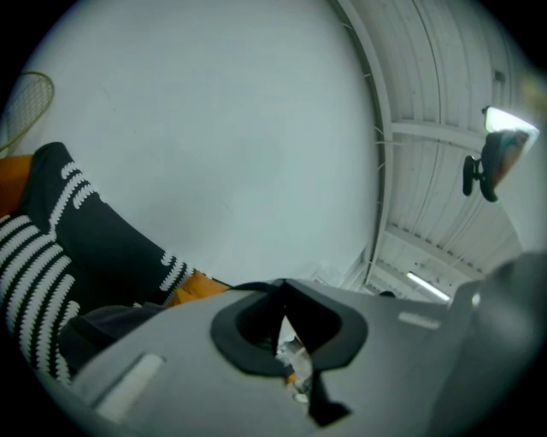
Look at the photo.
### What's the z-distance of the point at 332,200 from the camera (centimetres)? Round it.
125

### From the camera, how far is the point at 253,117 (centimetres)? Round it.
59

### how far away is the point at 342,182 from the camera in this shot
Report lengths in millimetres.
1255

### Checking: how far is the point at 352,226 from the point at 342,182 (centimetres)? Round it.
82

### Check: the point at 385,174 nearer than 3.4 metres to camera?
Yes.

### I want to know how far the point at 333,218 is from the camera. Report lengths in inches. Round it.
54

